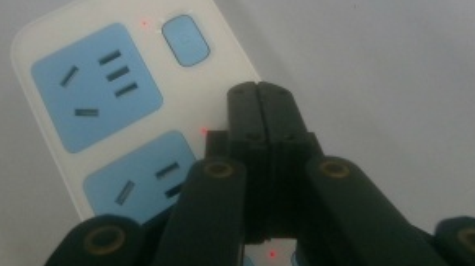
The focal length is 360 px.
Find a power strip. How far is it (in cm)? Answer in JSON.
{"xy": [129, 61], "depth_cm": 11.9}
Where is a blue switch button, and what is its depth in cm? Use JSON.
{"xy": [188, 43], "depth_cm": 12.1}
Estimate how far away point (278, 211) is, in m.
0.080
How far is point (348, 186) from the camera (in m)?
0.066
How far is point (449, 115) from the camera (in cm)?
14.7
